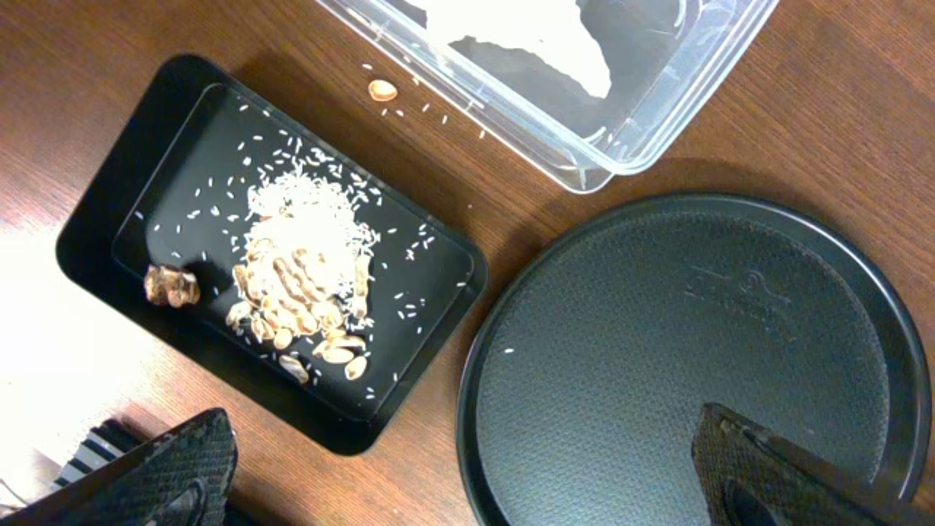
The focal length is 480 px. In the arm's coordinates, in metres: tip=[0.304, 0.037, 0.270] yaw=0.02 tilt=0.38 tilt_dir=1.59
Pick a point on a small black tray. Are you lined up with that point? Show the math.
Small black tray: at (202, 114)
Spot straight below the gripper: (468, 280)
Error right in the image ≈ -0.206 m
Error up in the image ≈ 0.128 m
Image right, in the arm's axes = (cos(yaw), sin(yaw)) = (cos(0.02), sin(0.02)) = (1.000, 0.020)
Image up, in the arm's axes = (-sin(yaw), cos(yaw)) = (-0.020, 1.000)
Move = error right × image right + error up × image up = -0.206 × (1.000, 0.020) + 0.128 × (-0.020, 1.000) = (-0.209, 0.124) m
New position = tip + move = (0.304, 0.037) + (-0.209, 0.124) = (0.095, 0.161) m
Length of the move = √((-0.209)² + 0.124²) = 0.243 m
Lined up (within 0.02 m)? 0.243 ≥ 0.02, so no
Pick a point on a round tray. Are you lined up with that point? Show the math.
Round tray: at (699, 300)
Spot straight below the gripper: (468, 280)
Error right in the image ≈ 0.184 m
Error up in the image ≈ -0.015 m
Image right, in the arm's axes = (cos(yaw), sin(yaw)) = (cos(0.02), sin(0.02)) = (1.000, 0.020)
Image up, in the arm's axes = (-sin(yaw), cos(yaw)) = (-0.020, 1.000)
Move = error right × image right + error up × image up = 0.184 × (1.000, 0.020) + (-0.015) × (-0.020, 1.000) = (0.184, -0.011) m
New position = tip + move = (0.304, 0.037) + (0.184, -0.011) = (0.488, 0.026) m
Length of the move = √(0.184² + (-0.011)²) = 0.184 m
Lined up (within 0.02 m)? 0.184 ≥ 0.02, so no
